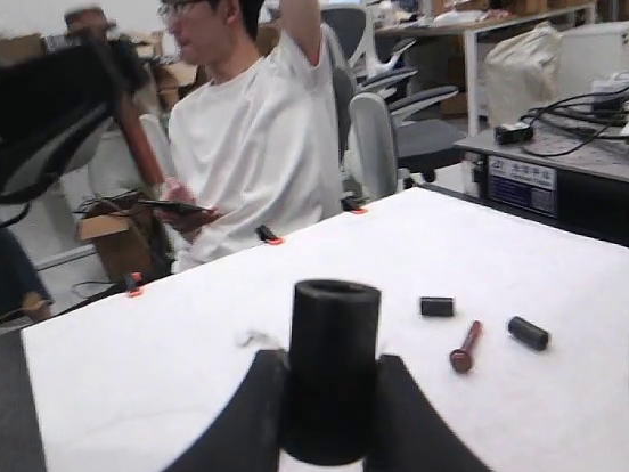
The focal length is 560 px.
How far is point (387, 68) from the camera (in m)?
3.265
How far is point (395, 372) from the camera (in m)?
0.108
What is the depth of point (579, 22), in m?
3.544
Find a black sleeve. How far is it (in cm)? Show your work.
Pixel: (334, 343)
Endpoints: (290, 369), (376, 376)
Span in pixels = sqrt((376 - 290)**2 + (376 - 369)**2) = 86 px
Real span ~ 1.7 cm
Distance = focal length * real span / span in pixels = 560 * 1.7 / 86 = 11.1 cm
